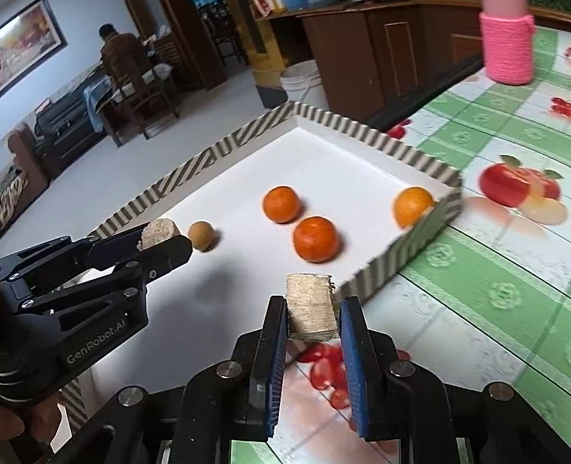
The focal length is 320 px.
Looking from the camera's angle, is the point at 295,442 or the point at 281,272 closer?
the point at 295,442

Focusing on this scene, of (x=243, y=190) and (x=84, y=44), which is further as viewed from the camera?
(x=84, y=44)

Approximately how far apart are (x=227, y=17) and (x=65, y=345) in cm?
452.2

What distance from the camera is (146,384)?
8.00 inches

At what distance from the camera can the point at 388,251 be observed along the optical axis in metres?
0.185

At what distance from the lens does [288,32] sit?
175.5 centimetres

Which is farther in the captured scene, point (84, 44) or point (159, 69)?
point (84, 44)

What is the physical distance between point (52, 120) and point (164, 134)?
2.301 metres

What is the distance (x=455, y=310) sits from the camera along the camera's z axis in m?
0.183

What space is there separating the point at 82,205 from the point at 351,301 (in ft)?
9.587

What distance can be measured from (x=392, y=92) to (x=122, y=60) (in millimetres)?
2438

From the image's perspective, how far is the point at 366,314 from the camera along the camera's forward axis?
8.04 inches

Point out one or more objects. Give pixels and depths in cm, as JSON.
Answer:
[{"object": "pink bottle", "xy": [506, 29], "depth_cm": 28.5}, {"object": "brown fruit", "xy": [201, 235], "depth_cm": 26.8}]

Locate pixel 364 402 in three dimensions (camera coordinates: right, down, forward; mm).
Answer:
(19, 42, 70)

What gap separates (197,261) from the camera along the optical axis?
0.894 ft

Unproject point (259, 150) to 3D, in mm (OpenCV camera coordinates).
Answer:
(-30, -92, 360)

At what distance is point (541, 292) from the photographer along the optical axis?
0.164 meters

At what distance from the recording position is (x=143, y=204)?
31.2 cm
